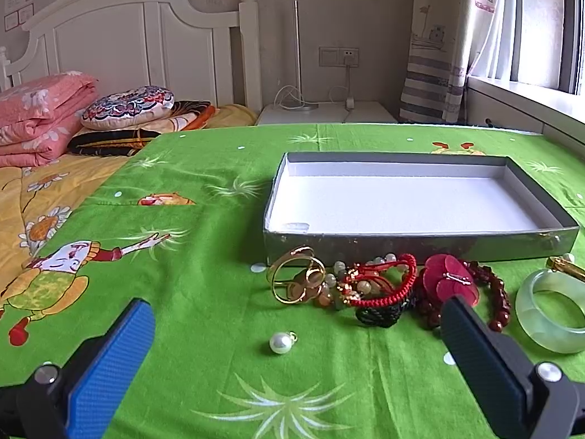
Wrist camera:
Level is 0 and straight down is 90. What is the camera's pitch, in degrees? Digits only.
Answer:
32
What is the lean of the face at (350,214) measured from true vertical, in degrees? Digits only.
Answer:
88
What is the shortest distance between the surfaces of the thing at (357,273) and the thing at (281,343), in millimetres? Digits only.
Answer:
43
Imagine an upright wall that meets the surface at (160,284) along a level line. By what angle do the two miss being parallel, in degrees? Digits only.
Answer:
90
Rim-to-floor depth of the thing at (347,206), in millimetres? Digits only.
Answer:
29
